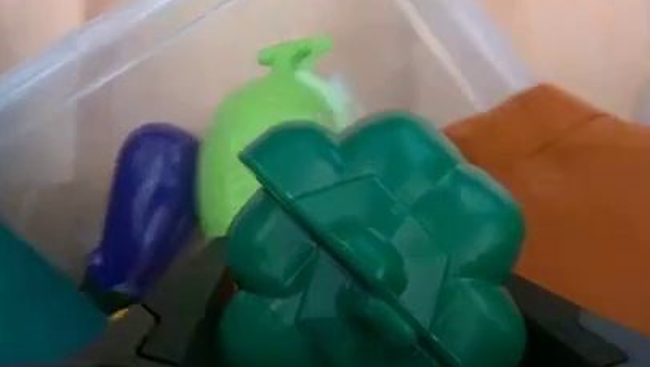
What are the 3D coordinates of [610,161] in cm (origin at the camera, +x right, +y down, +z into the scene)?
(6.9, -0.6, 13.2)

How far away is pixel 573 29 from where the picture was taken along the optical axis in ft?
0.724

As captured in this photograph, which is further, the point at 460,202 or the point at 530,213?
the point at 530,213

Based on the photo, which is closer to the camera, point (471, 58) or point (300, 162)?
point (300, 162)

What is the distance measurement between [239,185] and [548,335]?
99 millimetres

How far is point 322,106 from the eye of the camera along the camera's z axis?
0.156 m

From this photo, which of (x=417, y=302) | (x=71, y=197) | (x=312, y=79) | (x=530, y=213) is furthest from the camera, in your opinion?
(x=71, y=197)

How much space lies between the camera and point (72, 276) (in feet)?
0.633

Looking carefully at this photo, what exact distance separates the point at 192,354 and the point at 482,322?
0.038 m

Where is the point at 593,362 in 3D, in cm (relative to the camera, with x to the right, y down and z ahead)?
(3.2, 2.2, 6.5)

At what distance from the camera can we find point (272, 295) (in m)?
0.068

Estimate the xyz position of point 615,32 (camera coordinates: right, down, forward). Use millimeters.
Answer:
(119, -62, 221)

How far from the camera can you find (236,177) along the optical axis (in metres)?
0.153

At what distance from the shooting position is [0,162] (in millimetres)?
199

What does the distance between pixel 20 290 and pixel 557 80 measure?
0.205 metres

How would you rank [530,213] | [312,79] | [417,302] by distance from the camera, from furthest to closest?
[312,79] → [530,213] → [417,302]

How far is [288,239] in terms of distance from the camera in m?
0.069

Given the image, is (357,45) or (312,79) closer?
(312,79)

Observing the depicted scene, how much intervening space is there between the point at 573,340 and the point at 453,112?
5.97 inches

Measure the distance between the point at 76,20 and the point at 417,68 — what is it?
0.145 metres

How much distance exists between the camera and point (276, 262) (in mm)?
68

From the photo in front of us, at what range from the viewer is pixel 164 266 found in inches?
6.87

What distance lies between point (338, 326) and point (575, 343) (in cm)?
3.1
